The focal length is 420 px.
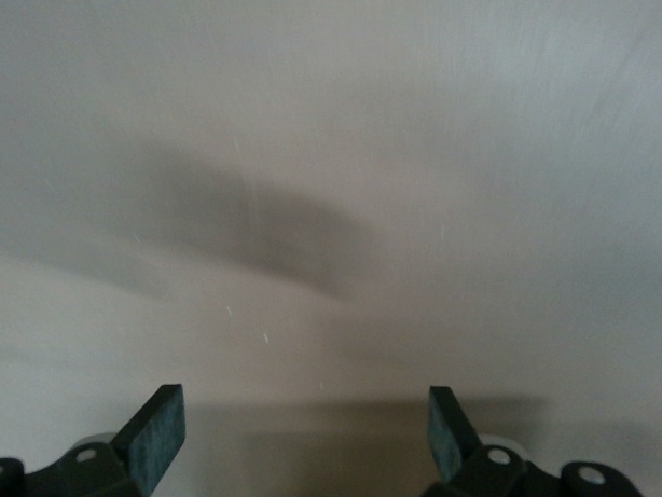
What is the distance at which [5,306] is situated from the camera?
21.3 cm

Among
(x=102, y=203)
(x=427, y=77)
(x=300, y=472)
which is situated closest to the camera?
(x=427, y=77)

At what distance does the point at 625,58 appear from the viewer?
0.158 m

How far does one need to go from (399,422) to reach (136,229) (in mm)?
191

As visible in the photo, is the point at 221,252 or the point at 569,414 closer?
the point at 221,252

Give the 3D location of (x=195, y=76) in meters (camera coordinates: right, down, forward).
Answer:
(-0.052, -0.066, 0.161)

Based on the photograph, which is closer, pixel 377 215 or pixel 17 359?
pixel 377 215

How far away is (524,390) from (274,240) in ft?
0.576

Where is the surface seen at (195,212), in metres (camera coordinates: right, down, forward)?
(-0.061, -0.016, 0.189)

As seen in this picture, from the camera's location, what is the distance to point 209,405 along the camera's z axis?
251mm

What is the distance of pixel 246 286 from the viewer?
0.209 meters

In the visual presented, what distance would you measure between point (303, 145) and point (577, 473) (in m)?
0.141

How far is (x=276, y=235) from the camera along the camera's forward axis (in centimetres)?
19.5

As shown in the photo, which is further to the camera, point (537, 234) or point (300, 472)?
point (300, 472)

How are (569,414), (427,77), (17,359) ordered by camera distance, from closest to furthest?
(427,77)
(17,359)
(569,414)

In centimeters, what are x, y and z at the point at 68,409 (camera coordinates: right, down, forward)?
(-15.9, 9.7, 25.1)

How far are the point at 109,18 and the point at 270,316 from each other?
0.145 m

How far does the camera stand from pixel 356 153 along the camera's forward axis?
0.176m

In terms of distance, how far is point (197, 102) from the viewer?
6.51 inches

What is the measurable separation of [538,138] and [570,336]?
4.65 inches

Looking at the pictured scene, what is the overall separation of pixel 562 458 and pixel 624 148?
217mm

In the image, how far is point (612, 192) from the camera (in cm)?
18.5

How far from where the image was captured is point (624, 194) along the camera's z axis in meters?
0.186
